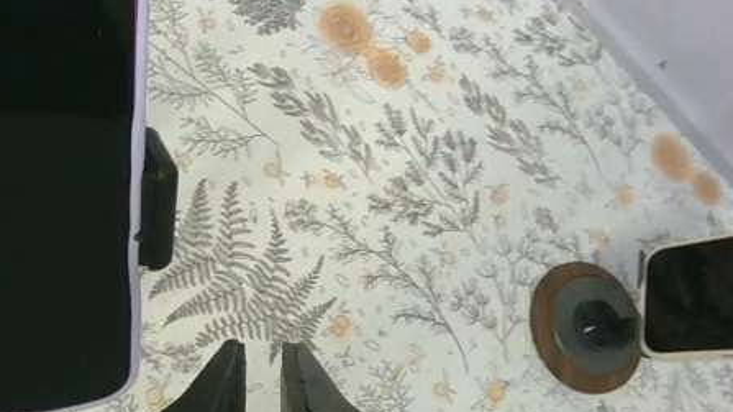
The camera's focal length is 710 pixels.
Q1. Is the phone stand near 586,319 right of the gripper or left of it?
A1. Right.

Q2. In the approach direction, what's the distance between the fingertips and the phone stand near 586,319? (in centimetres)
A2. Approximately 20.7cm.

